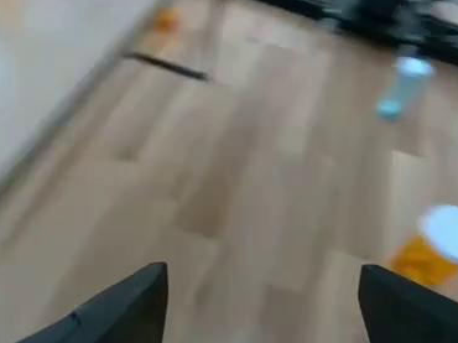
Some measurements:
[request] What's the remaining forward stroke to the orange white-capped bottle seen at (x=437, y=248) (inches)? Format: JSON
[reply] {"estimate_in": 6}
